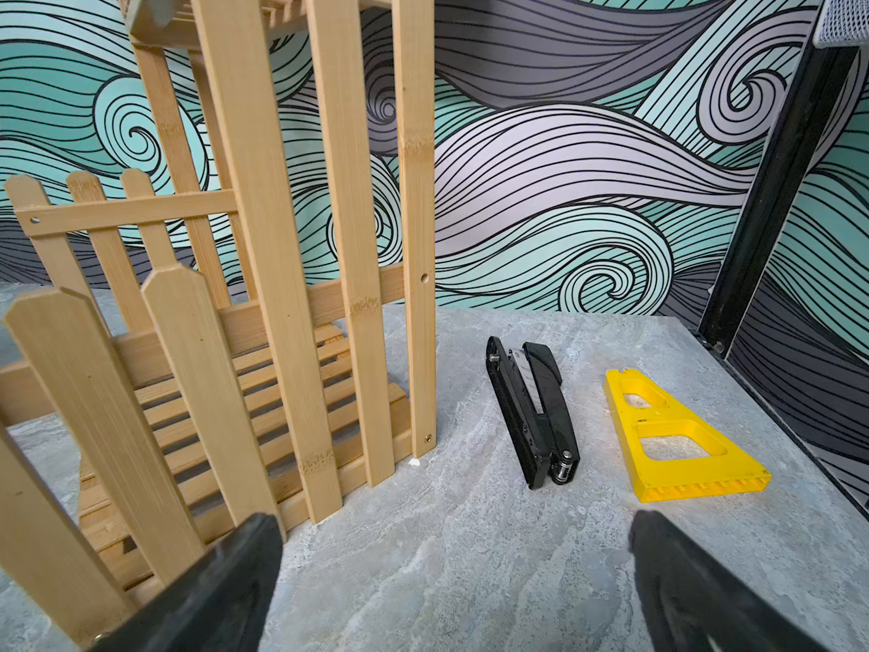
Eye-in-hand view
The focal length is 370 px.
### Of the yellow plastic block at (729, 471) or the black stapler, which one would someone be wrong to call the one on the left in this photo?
The yellow plastic block.

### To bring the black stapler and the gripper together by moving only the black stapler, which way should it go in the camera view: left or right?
Left.

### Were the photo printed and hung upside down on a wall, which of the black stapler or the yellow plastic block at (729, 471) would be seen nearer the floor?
The black stapler.

